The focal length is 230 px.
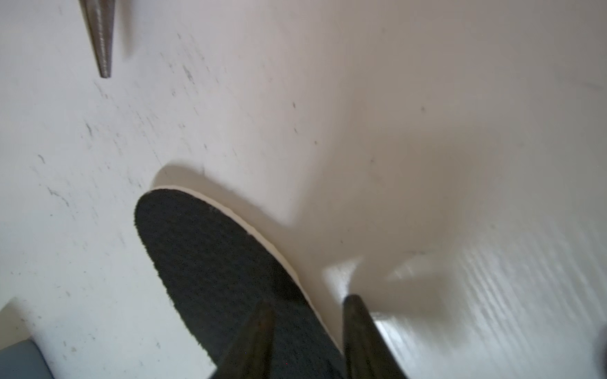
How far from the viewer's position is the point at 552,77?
63 millimetres

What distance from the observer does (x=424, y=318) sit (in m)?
0.088

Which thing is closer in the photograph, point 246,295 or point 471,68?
point 471,68

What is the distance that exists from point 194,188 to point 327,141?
7.3 cm

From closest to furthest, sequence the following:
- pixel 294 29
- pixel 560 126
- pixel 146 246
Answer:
pixel 560 126, pixel 294 29, pixel 146 246

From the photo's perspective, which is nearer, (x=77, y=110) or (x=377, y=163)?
(x=377, y=163)

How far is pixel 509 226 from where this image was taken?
0.239 feet

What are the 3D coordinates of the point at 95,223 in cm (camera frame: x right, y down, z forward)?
(-14.2, 2.1, 16.0)

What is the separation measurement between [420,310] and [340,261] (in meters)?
0.033

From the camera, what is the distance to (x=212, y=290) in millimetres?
117

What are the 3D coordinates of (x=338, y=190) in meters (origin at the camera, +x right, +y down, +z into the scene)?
(0.014, 0.000, 0.090)

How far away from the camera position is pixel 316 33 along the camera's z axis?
0.270ft

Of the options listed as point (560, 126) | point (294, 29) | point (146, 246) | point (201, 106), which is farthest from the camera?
point (146, 246)

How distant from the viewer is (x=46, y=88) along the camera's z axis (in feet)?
0.495

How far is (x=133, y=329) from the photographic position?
167 mm

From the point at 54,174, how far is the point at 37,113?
0.133 feet

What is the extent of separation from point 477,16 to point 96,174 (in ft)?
0.670

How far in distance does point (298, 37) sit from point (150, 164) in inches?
3.98

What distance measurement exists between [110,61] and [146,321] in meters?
0.149

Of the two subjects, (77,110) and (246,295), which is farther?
(77,110)

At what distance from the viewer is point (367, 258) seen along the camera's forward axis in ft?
0.300

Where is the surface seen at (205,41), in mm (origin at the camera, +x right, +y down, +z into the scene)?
(-43, -60, 100)

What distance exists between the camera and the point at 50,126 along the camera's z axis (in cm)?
15.7
